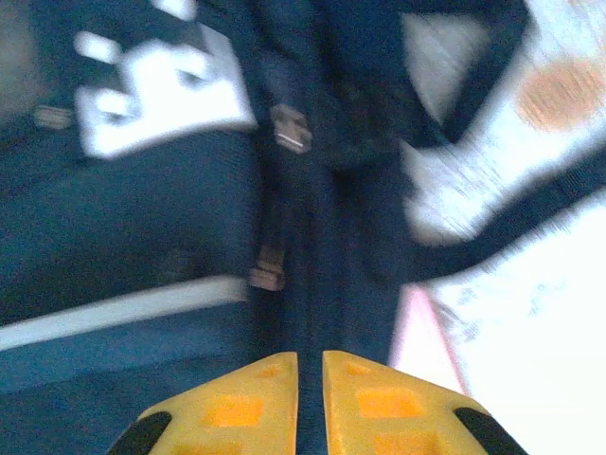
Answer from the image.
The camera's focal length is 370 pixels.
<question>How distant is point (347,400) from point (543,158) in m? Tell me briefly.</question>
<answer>Roughly 0.192 m in a straight line.</answer>
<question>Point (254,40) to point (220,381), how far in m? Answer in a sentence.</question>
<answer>My estimate is 0.182 m.</answer>
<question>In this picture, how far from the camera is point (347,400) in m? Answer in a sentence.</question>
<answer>It's roughly 0.067 m from the lens.</answer>
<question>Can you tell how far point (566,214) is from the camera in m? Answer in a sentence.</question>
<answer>I'd estimate 0.194 m.</answer>
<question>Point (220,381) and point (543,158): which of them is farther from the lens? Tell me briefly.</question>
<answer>Probably point (543,158).</answer>
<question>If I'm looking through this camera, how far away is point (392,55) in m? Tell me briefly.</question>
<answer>Maybe 0.222 m.</answer>
